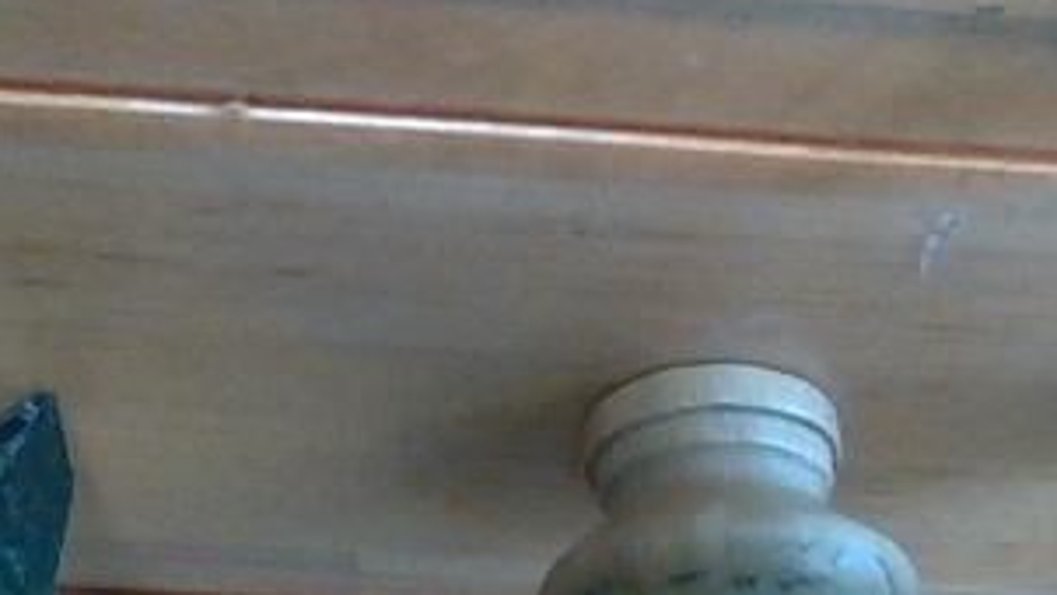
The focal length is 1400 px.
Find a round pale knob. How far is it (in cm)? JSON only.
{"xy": [729, 561], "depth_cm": 8.5}
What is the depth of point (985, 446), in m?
0.106
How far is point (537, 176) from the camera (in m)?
0.083
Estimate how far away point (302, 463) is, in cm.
10.8
